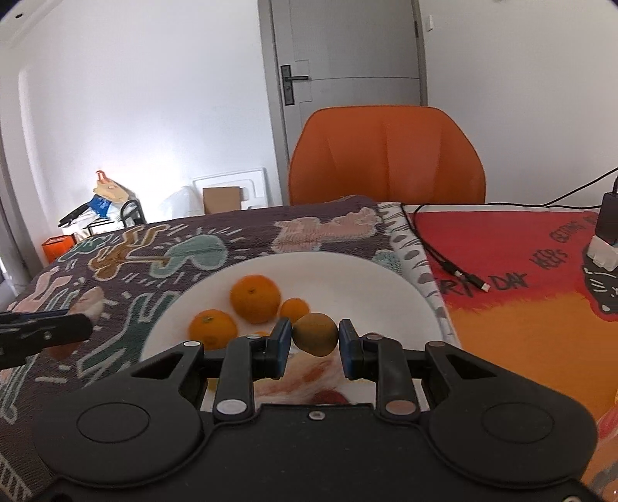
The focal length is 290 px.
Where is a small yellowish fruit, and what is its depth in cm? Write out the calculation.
Pixel: (315, 334)
Opposite edges: (315, 312), (315, 356)
Size in the image = 356 - 312 = 44 px
Physical size ≈ 2.0 cm
Distance = focal length * physical size / size in the image = 290 * 2.0 / 44 = 13.2 cm
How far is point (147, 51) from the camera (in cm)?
120.9
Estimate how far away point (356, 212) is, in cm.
41.6
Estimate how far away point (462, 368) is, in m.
0.075
